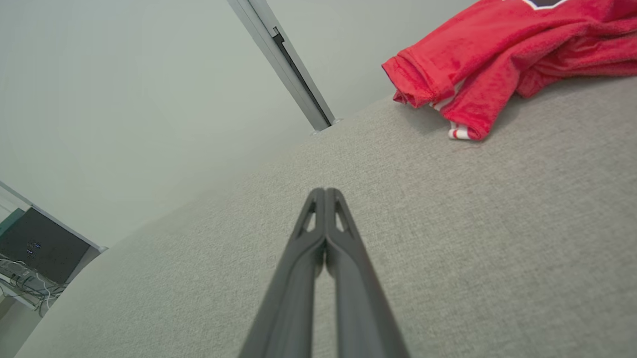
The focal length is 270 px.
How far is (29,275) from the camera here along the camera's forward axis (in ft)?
5.46

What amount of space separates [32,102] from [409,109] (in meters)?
0.96

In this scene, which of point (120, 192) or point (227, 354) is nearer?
point (227, 354)

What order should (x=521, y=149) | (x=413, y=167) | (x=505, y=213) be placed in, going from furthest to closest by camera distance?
(x=413, y=167) → (x=521, y=149) → (x=505, y=213)

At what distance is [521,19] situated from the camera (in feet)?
0.72

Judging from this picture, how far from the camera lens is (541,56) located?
199mm

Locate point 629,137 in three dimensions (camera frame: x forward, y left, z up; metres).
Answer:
(0.159, -0.201, 0.027)

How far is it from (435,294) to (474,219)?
58 mm

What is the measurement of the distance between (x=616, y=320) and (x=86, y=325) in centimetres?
51.9

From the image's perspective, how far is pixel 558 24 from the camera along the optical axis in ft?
0.64

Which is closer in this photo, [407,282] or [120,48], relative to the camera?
[407,282]

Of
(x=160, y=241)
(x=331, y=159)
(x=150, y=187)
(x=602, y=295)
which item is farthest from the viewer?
(x=150, y=187)

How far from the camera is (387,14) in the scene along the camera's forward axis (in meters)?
0.58

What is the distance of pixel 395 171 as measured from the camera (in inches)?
9.83

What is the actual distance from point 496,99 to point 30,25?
3.070ft

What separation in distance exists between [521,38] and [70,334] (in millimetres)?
609

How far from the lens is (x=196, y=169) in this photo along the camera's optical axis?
83.4cm

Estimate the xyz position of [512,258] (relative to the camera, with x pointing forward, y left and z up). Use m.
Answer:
(0.149, -0.111, -0.046)

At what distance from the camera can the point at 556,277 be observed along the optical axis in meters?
0.13

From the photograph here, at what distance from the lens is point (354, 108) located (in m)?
0.71

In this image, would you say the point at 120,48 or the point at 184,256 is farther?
the point at 120,48

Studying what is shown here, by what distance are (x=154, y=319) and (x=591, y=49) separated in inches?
18.06

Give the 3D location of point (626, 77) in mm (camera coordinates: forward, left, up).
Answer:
(191, -239, 79)
